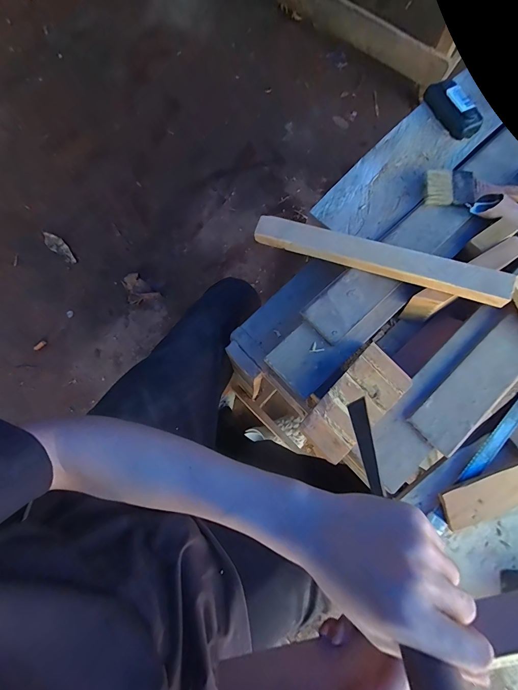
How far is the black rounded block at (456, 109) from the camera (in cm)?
52.9
